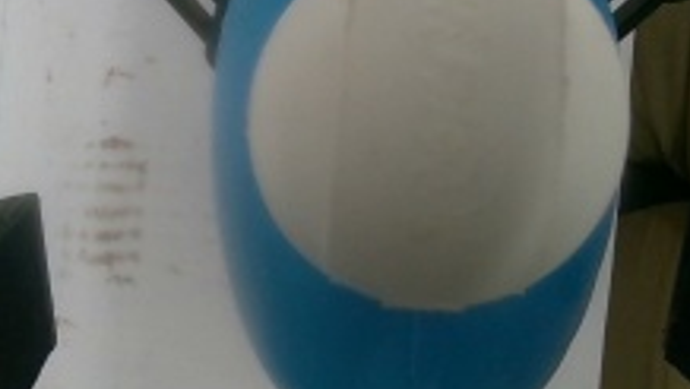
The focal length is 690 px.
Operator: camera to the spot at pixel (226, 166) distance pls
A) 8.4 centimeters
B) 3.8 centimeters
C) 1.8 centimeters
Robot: A) 8.4 centimeters
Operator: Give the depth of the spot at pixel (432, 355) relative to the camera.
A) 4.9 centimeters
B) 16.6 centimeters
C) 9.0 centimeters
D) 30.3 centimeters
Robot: C) 9.0 centimeters
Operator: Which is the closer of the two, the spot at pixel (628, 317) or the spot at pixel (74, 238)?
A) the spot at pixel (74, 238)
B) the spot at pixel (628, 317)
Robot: A) the spot at pixel (74, 238)
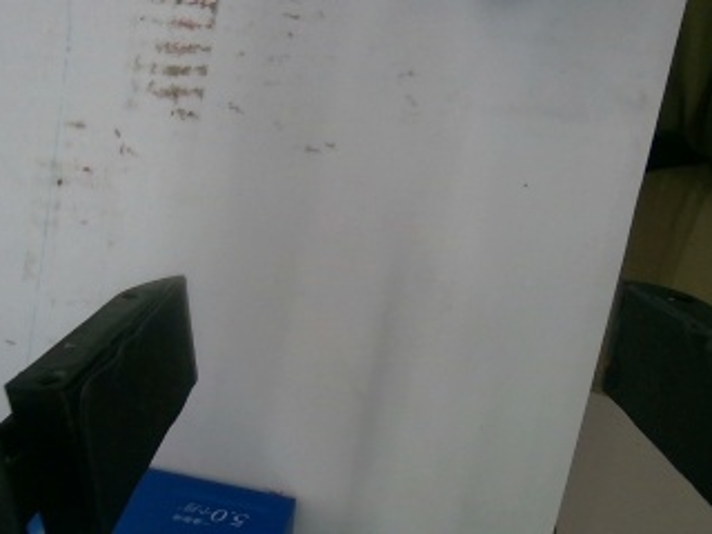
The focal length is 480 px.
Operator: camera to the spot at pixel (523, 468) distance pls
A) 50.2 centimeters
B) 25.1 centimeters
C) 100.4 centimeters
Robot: B) 25.1 centimeters
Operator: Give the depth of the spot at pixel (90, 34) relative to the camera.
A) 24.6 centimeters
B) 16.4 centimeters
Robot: A) 24.6 centimeters
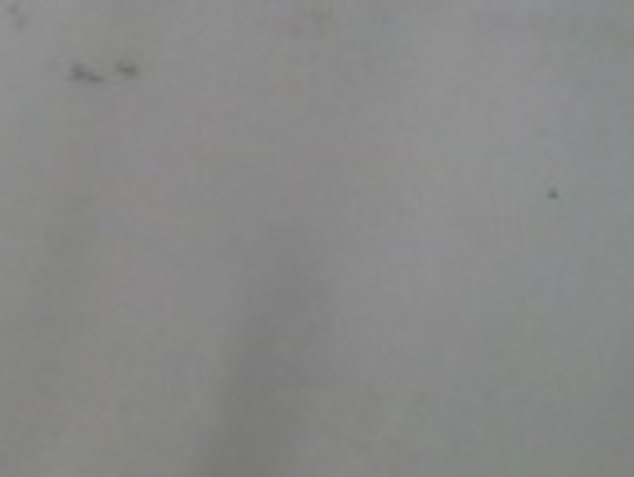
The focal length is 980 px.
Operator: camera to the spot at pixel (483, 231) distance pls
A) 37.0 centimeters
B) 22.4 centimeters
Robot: B) 22.4 centimeters
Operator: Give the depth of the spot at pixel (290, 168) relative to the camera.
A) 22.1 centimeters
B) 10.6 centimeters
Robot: A) 22.1 centimeters
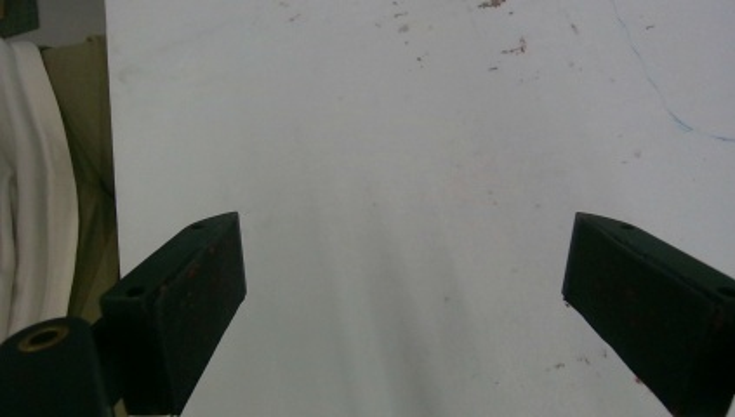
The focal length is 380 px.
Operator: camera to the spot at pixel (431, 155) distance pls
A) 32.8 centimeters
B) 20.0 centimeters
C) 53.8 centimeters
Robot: B) 20.0 centimeters
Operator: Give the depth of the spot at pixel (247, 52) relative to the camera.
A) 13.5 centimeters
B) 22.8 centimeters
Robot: B) 22.8 centimeters
